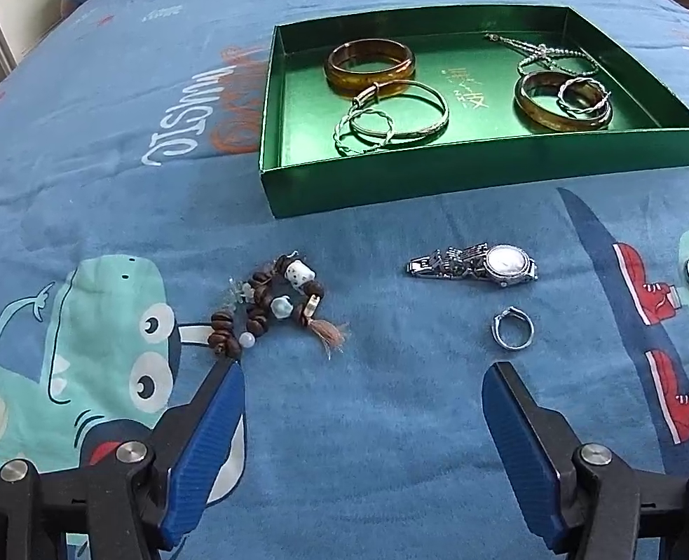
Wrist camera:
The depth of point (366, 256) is 0.223 meters.
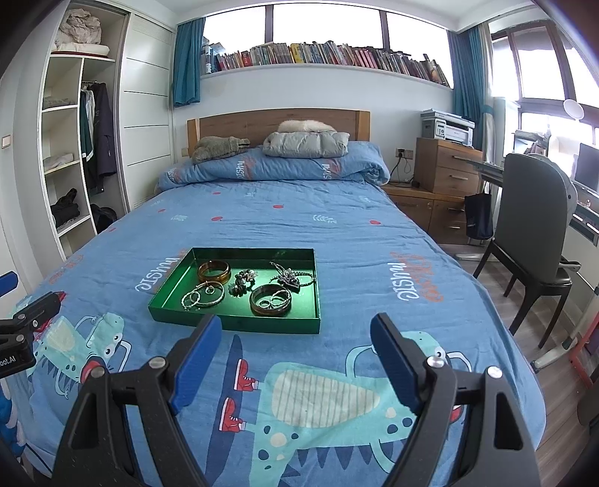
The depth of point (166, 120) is 1.589 meters.
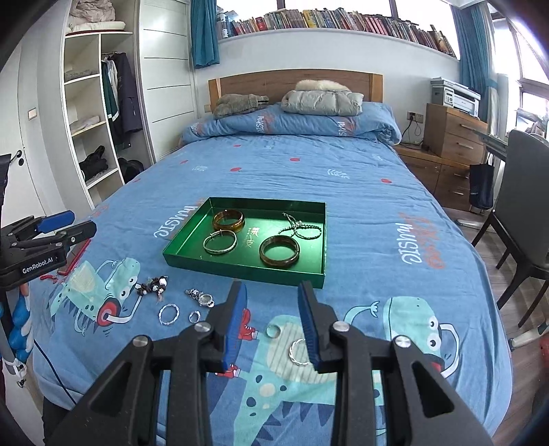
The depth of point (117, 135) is 1.119 meters.
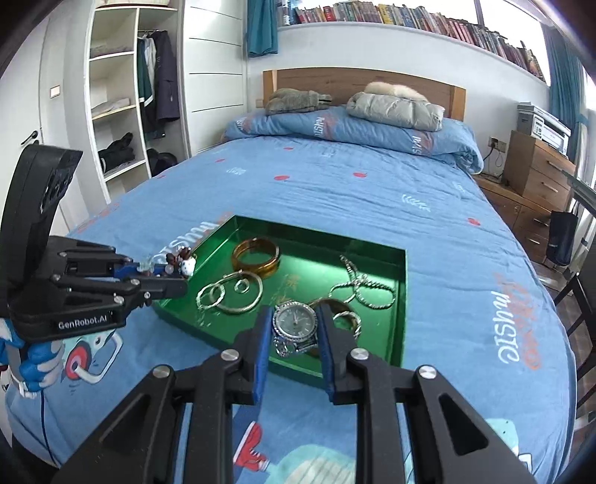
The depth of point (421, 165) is 0.878 meters.
